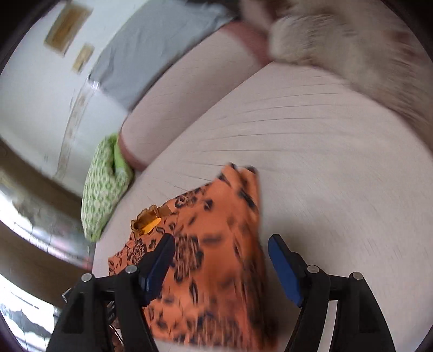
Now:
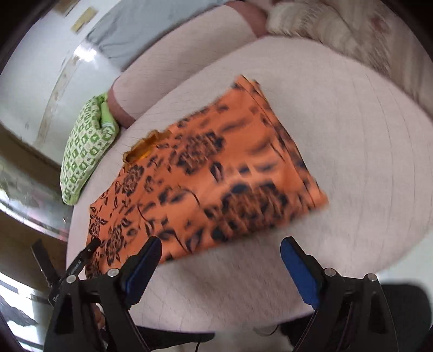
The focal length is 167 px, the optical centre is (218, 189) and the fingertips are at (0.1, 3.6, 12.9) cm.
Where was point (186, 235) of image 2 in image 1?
[174, 333]
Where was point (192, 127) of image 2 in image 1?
[183, 219]
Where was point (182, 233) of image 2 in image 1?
[171, 330]
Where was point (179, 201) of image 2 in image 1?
[169, 304]
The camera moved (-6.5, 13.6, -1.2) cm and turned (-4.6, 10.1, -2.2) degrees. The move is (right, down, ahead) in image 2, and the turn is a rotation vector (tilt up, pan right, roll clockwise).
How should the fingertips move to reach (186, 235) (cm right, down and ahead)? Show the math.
Same point in image 1: (174, 333)
Lens distortion: too large to triangulate
Depth by eye: about 18.0 cm
Right of the camera: about -3.6 cm
Down from the camera: about 5.1 cm
Offset = (right, down, depth) - fingertips = (-3.6, 5.1, 18.0) - (0.1, 3.6, 12.9) = (-3.7, 1.5, 5.1) cm
Between the fingers? no
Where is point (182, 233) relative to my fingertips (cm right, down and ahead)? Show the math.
Same point in image 1: (171, 330)
Lens distortion: too large to triangulate
Depth by eye: about 18.3 cm
Right of the camera: about -4.1 cm
Down from the camera: about 5.0 cm
Offset = (right, down, depth) - fingertips = (-4.1, 5.0, 18.3) - (0.1, 3.6, 12.9) = (-4.2, 1.4, 5.4) cm
Between the fingers? no
